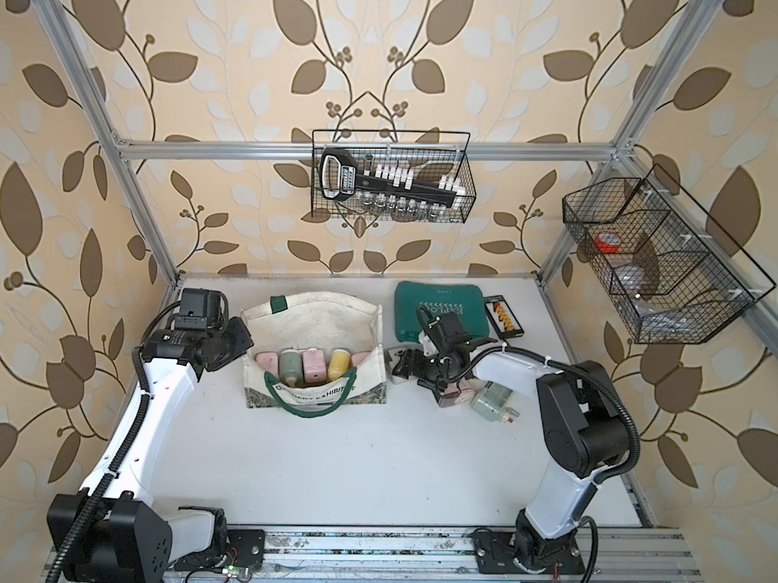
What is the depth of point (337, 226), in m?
1.11
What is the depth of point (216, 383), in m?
1.00
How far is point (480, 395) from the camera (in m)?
0.91
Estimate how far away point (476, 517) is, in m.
0.80
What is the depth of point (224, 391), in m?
0.97
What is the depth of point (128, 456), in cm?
43.2
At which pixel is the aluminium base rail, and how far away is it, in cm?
(309, 551), 76.3 cm
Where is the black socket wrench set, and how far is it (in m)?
(374, 188), 0.865 m
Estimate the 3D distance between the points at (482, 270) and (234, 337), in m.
0.85
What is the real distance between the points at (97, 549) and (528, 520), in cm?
63.5
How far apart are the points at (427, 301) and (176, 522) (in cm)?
80.3
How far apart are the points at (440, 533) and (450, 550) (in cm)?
3.3
